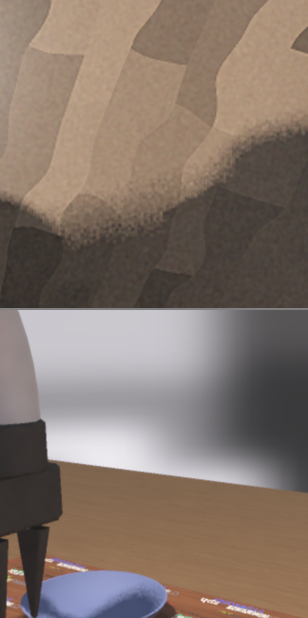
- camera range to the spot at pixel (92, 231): 237 millimeters
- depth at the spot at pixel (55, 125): 224 millimeters
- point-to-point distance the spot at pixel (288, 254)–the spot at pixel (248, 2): 101 millimeters
